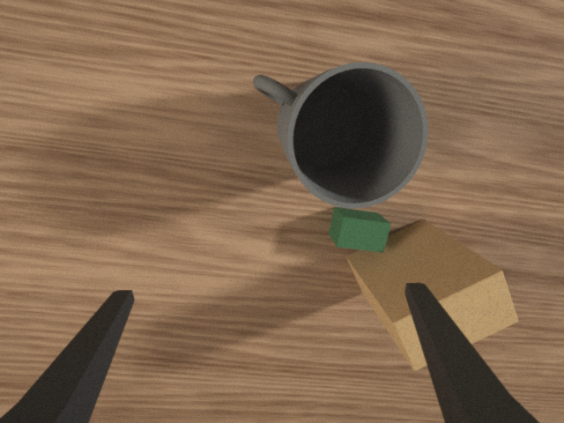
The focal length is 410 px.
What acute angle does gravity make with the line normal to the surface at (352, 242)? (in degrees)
0

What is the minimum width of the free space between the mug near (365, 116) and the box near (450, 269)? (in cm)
8.7

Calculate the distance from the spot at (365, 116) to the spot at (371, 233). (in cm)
10.7

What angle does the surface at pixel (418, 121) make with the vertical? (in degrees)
3

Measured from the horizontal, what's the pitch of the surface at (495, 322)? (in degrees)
0

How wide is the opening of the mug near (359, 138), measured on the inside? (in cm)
8.8

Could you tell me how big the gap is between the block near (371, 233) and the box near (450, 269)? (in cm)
0.4

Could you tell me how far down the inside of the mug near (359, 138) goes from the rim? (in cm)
11.3

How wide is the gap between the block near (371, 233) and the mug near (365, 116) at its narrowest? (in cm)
3.8

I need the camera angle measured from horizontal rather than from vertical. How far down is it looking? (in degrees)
72

